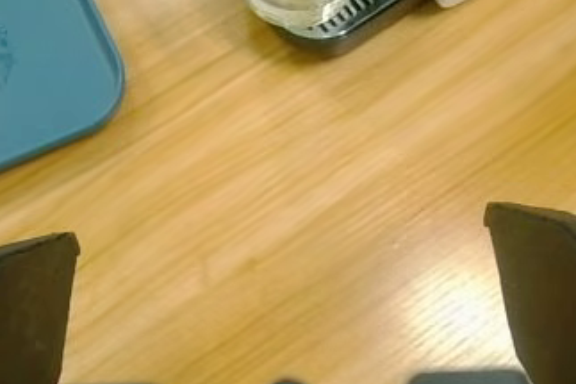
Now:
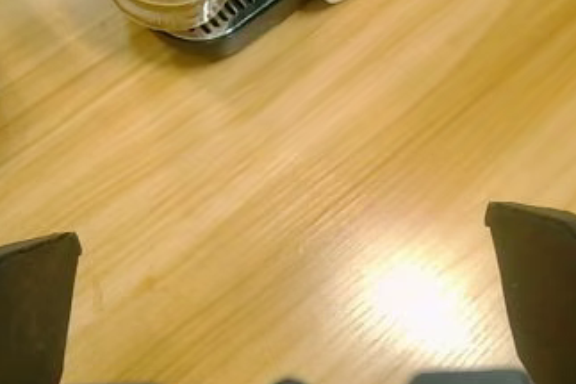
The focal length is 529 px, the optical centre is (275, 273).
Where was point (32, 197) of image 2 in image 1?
[153, 176]
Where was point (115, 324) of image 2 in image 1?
[217, 298]
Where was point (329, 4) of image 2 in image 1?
[441, 9]
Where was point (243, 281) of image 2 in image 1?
[339, 269]
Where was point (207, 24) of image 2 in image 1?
[326, 23]
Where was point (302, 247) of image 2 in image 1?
[398, 241]
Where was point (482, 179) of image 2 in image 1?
out of view
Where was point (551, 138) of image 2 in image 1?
out of view
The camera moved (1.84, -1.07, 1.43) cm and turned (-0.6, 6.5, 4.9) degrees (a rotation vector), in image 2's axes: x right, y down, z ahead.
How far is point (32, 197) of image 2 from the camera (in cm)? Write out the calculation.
Match in image 1: (153, 176)
Lens distortion: small
Without the rotation = (153, 176) rotated by (0.6, -6.5, -4.9) degrees = (79, 181)
Shift in x = 79 - 32 = 47 px
Pixels from centre = 79 - 275 = -196 px
Depth = (focal length · move right - pixels from centre · move ahead) / shift = (529 · 1.84 - (-196) · 1.43) / 47 = (973.36 - (-280.28)) / 47 = 1253.64 / 47 = 26.7 cm
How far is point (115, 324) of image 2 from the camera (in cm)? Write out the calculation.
Match in image 1: (217, 298)
Lens distortion: small
Without the rotation = (217, 298) rotated by (0.6, -6.5, -4.9) degrees = (158, 300)
Shift in x = 158 - 115 = 43 px
Pixels from centre = 158 - 275 = -117 px
Depth = (focal length · move right - pixels from centre · move ahead) / shift = (529 · 1.84 - (-117) · 1.43) / 43 = (973.36 - (-167.31)) / 43 = 1140.67 / 43 = 26.5 cm
